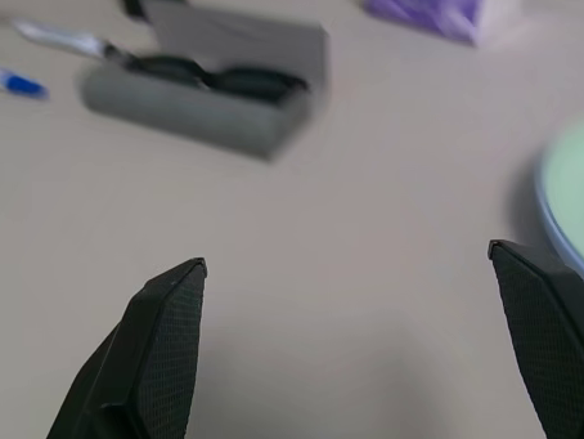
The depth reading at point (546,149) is 320 mm.
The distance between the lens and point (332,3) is 532 mm.
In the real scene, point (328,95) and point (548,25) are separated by 255 mm, point to point.
